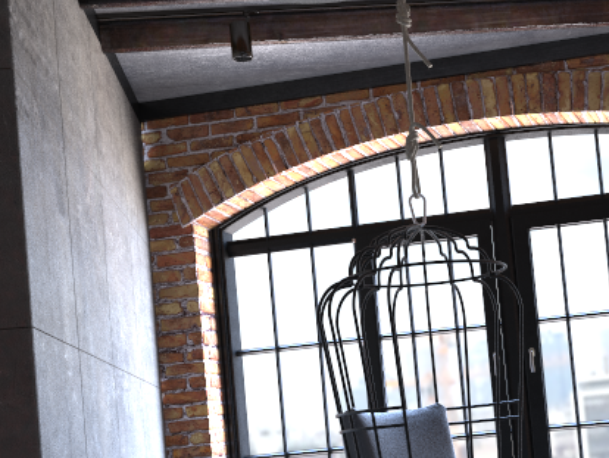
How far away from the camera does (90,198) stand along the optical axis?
4.64 meters

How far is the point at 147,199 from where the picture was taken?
6495 mm

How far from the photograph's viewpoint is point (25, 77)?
3.69 m

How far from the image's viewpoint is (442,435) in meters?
4.74

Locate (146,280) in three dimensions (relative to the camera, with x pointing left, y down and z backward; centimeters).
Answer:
(72, 24, -612)

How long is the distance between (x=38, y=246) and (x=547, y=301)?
4075cm

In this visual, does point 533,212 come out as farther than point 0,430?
Yes

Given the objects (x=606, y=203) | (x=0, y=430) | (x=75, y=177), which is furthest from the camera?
(x=606, y=203)

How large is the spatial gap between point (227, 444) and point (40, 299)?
9.82ft

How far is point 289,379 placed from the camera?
144 feet

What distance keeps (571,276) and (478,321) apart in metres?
3.48

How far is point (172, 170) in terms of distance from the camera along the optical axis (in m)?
6.48

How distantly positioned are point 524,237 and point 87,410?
2712 millimetres

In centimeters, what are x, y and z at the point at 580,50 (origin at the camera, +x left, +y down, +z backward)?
(-125, -81, -591)

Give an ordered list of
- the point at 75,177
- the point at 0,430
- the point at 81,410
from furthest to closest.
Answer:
the point at 75,177, the point at 81,410, the point at 0,430

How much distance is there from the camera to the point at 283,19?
5358mm

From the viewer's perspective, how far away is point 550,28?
539 centimetres

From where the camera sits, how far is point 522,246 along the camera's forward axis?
6.16m

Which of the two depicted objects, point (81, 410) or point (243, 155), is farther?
point (243, 155)

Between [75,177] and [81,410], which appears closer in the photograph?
[81,410]

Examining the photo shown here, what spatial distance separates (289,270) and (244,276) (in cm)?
149

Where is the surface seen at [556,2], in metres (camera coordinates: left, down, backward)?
(-1.03, -0.93, -5.37)

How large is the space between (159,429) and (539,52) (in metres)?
2.45
